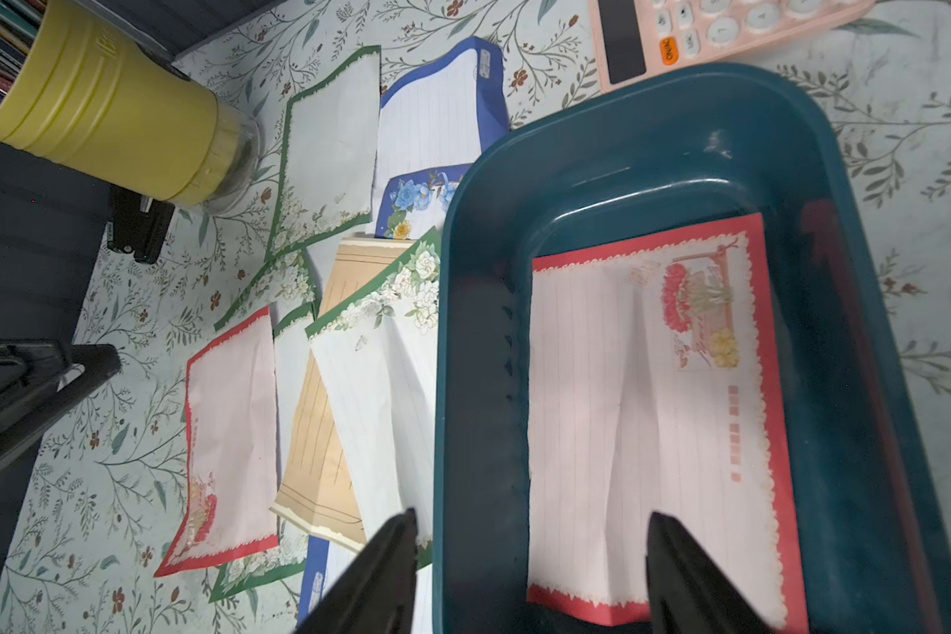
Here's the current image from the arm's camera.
**Which way should the gripper drift, right or left, to bump into the stationery paper at (654, 369)? Format: JSON**
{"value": "right"}

**Measuring x from the photo's centre, increasing to the right, is the stationery paper at (654, 369)'s horizontal error positive or negative? Format: JSON**
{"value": "positive"}

